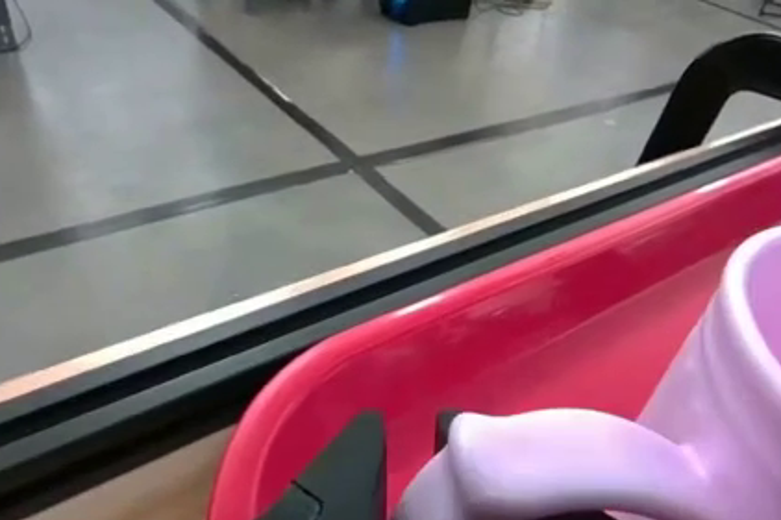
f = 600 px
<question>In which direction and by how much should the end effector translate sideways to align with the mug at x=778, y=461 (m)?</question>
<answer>Probably 0.040 metres to the right.</answer>
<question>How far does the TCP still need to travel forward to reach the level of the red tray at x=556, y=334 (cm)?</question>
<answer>9.9 centimetres ahead.</answer>
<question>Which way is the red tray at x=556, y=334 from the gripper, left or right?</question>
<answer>Pretty sure it's right.</answer>
